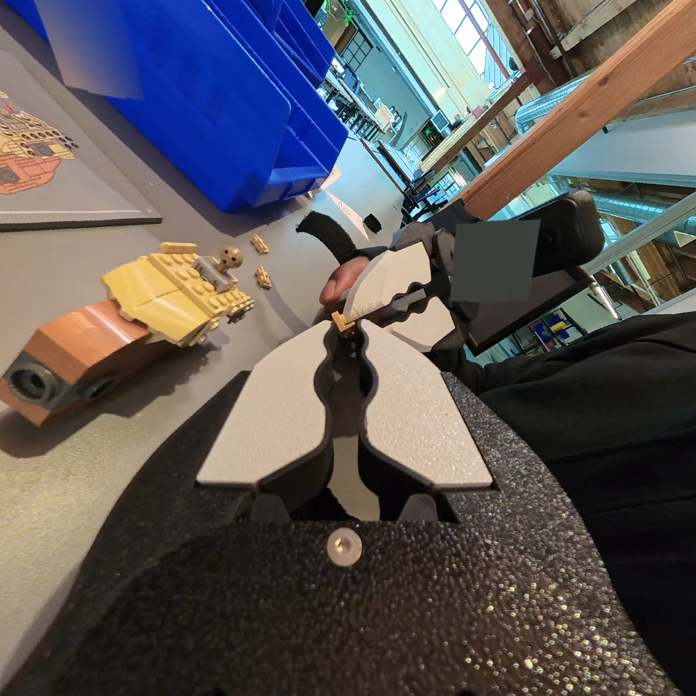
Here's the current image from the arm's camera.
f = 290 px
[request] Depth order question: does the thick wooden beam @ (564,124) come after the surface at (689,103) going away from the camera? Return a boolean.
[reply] False
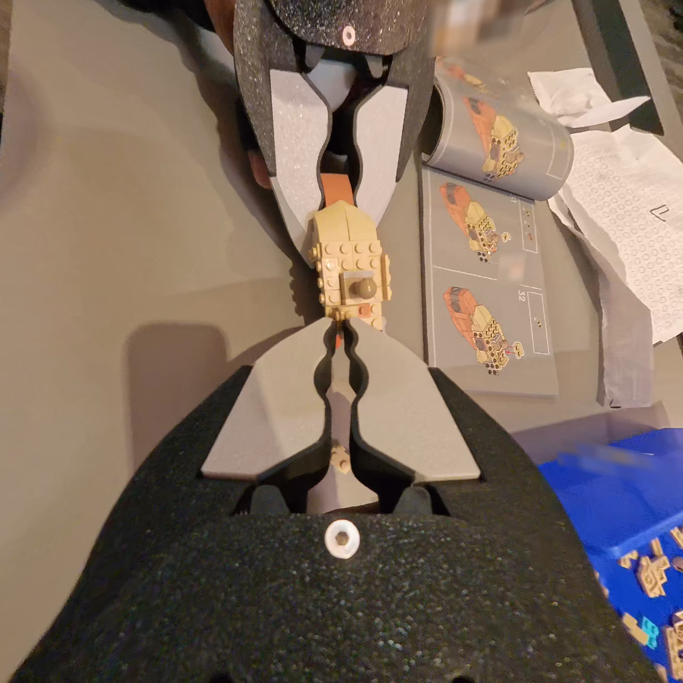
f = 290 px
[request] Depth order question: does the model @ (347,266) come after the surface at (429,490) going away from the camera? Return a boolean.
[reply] True
